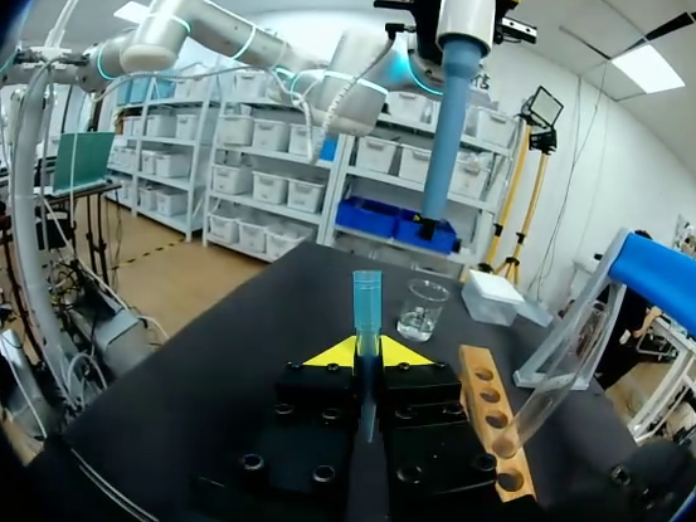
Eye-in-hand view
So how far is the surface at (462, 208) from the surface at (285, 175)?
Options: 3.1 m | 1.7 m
1.7 m

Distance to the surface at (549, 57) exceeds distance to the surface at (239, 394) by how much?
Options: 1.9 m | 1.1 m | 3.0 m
1.1 m

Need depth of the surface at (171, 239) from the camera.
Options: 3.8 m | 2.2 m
2.2 m

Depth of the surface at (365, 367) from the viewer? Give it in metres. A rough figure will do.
0.1 m

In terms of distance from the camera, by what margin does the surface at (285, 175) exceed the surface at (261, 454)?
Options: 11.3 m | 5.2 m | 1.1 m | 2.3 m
2.3 m

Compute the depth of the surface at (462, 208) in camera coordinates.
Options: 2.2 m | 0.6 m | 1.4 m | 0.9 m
2.2 m

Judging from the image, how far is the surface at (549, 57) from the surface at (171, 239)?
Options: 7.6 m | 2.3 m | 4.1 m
4.1 m

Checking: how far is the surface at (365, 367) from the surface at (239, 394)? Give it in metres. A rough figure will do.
0.2 m

